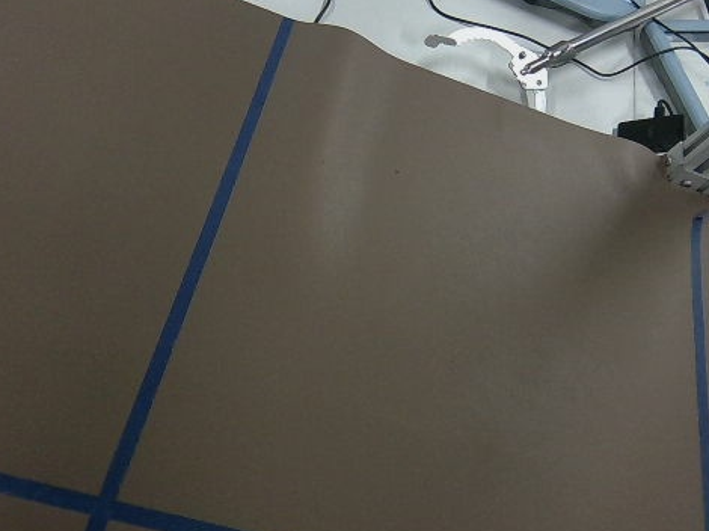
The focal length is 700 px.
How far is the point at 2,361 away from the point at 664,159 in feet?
1.804

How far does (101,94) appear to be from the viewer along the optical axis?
0.513 meters

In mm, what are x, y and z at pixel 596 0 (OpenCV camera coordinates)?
(295, -323, 827)

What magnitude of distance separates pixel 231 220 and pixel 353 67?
7.11 inches

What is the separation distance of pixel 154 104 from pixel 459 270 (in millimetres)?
257

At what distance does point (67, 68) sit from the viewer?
1.686 ft

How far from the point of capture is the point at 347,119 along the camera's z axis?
22.03 inches

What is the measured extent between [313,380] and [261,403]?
0.036 metres

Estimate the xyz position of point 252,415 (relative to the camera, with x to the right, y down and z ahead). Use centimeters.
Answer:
(-6.3, 9.3, 44.5)

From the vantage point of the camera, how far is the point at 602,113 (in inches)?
31.18

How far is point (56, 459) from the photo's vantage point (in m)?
0.408

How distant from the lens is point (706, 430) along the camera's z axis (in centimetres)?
52.6

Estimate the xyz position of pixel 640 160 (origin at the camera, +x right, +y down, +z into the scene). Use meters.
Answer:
(0.262, -0.096, 0.625)

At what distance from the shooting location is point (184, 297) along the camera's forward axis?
1.527 feet

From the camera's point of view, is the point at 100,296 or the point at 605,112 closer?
the point at 100,296

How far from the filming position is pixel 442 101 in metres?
0.595

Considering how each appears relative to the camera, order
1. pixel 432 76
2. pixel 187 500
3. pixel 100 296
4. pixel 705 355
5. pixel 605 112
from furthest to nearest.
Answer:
pixel 605 112
pixel 432 76
pixel 705 355
pixel 100 296
pixel 187 500

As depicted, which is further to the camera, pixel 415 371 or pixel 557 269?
pixel 557 269

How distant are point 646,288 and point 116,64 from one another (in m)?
0.452

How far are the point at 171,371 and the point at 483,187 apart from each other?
282mm

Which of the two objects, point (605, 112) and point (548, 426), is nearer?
point (548, 426)

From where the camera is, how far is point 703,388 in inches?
21.33

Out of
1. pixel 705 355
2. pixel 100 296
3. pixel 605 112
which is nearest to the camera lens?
pixel 100 296
